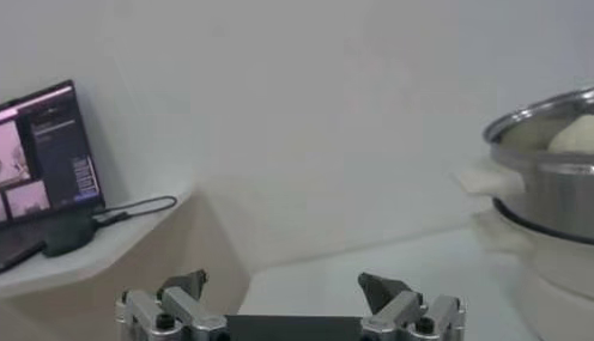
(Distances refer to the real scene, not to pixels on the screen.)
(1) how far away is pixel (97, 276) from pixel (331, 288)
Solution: A string stretched from pixel (331, 288) to pixel (97, 276) would measure 53.5 cm.
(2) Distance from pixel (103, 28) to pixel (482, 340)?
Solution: The direct distance between pixel (482, 340) and pixel (103, 28) works out to 77.2 cm.
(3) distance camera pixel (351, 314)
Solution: From the lens, pixel (351, 314) is about 56.2 cm away.
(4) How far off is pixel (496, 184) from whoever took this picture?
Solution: In camera coordinates, pixel (496, 184) has a depth of 37.2 cm.
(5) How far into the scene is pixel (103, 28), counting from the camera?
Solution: The distance from the camera to pixel (103, 28) is 71.0 cm.
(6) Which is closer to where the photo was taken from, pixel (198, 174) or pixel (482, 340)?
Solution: Of pixel (482, 340) and pixel (198, 174), the one nearer the lens is pixel (482, 340).
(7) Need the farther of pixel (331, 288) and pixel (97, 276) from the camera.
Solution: Between pixel (331, 288) and pixel (97, 276), the one lying at greater depth is pixel (97, 276).
